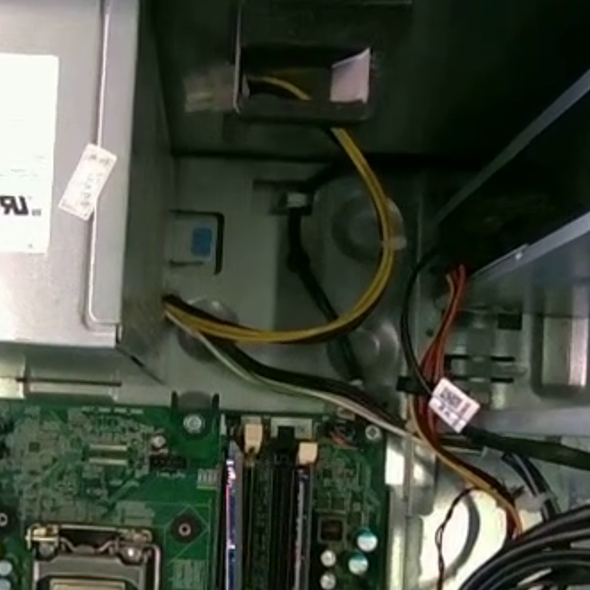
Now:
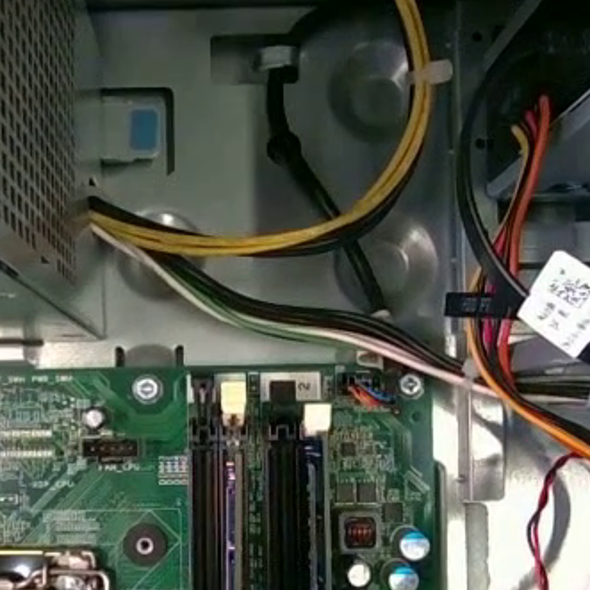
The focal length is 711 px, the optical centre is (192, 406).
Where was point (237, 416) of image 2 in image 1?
[255, 447]
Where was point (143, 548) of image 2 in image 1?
[183, 531]
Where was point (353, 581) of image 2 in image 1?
[324, 562]
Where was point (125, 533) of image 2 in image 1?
[172, 520]
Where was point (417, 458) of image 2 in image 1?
[374, 483]
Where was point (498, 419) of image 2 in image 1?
[431, 459]
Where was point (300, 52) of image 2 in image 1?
[313, 195]
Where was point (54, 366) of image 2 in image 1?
[129, 401]
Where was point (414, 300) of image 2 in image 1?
[380, 372]
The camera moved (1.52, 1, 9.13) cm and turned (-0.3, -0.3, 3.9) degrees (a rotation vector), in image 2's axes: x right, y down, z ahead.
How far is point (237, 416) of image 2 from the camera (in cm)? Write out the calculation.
Match in image 1: (255, 447)
Lens distortion: small
With the camera's turn undone = (255, 447) rotated by (0.3, 0.3, -3.9) degrees = (261, 439)
Disparity in x = 261 − 237 = 24 px
Pixels from centre = 261 − 192 = 69 px
Depth = (focal length × move right − pixels from centre × move ahead) ÷ disparity = (711 × 1.52 − 69 × 9.13) ÷ 24 = (1080.72 − 629.97) ÷ 24 = 450.75 ÷ 24 = 18.8 cm
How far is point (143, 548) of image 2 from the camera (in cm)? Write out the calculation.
Match in image 1: (183, 531)
Lens distortion: small
With the camera's turn undone = (183, 531) rotated by (0.3, 0.3, -3.9) degrees = (195, 527)
Disparity in x = 195 − 143 = 52 px
Pixels from centre = 195 − 192 = 3 px
Depth = (focal length × move right − pixels from centre × move ahead) ÷ disparity = (711 × 1.52 − 3 × 9.13) ÷ 52 = (1080.72 − 27.39) ÷ 52 = 1053.33 ÷ 52 = 20.3 cm
